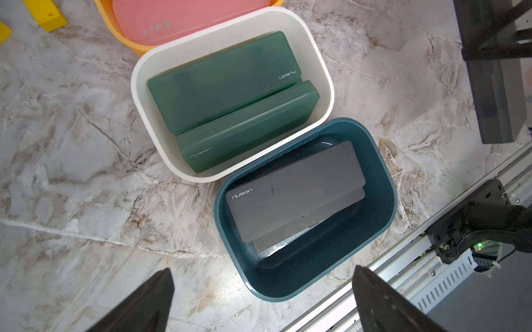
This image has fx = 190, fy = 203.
In this image, the dark blue storage box at x=276, y=275 sits on the gripper's right.
Along the gripper's own axes, the small yellow block at x=47, y=14 is offset from the fingertips by 0.289 meters to the left, 0.153 meters up and 0.252 meters forward.
Looking down the gripper's axis, the fingertips are behind the dark blue storage box at x=276, y=275 by 0.117 meters.
